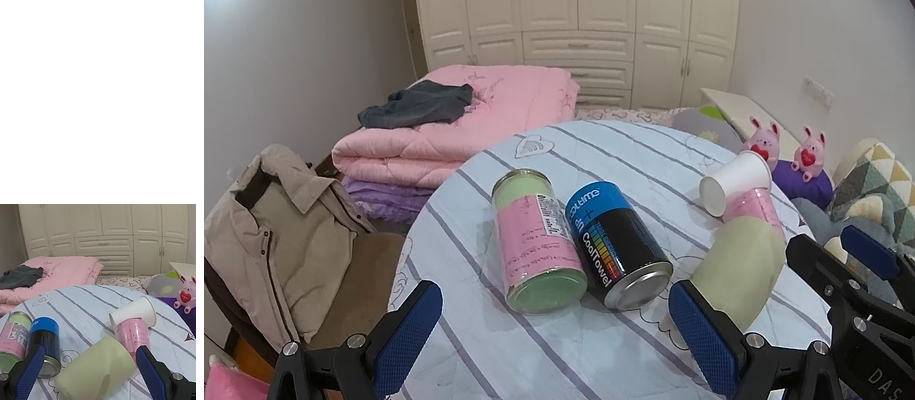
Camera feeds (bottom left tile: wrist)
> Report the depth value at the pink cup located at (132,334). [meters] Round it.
0.24 m
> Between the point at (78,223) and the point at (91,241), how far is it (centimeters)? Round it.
31 cm
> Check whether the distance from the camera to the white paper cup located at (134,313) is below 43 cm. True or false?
true
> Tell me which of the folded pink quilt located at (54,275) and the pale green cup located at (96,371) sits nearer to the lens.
the pale green cup
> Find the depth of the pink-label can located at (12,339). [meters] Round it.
0.24 m
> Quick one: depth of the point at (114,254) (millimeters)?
1967 mm
